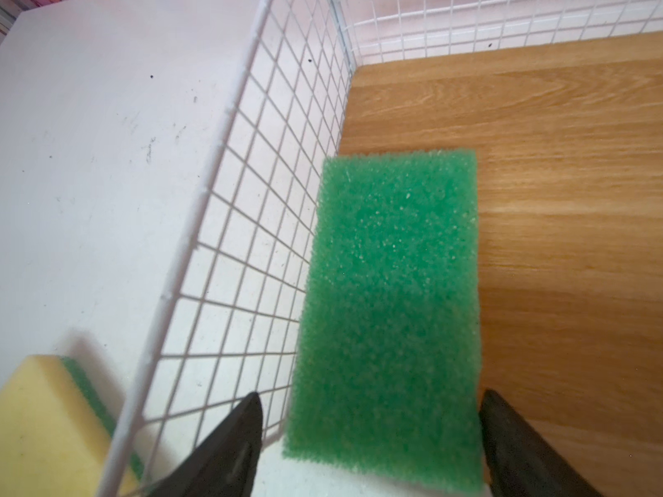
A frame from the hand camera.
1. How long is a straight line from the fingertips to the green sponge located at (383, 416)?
0.6 centimetres
